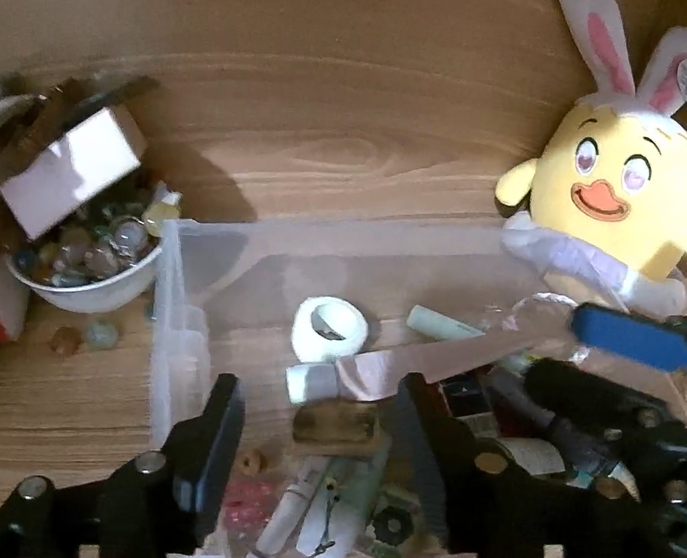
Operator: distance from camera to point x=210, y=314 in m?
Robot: 0.222 m
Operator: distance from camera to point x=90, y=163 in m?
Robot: 0.163 m
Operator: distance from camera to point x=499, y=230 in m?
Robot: 0.236 m
